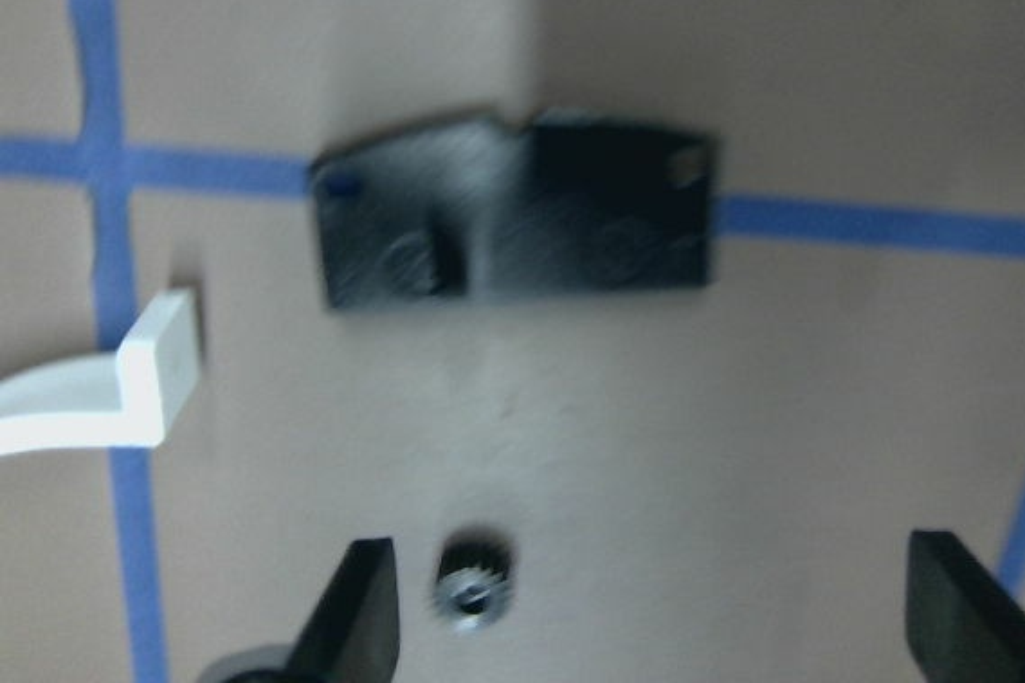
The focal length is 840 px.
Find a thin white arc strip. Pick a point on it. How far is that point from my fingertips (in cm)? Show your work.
Where the fingertips would meet: at (646, 553), depth ≈ 16.0 cm
Thin white arc strip: at (105, 399), depth ≈ 18.4 cm
Forward = object depth − fingertip depth = 18.4 − 16.0 = 2.4 cm
Right of the fingertips ≈ -11.8 cm
Down from the fingertips ≈ -2.5 cm
Total distance = √(forward² + right² + down²) = √(2.4² + (-11.8)² + (-2.5)²) = 12.3 cm
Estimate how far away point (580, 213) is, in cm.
18.3
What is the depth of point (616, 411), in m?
0.214
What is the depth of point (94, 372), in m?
0.194
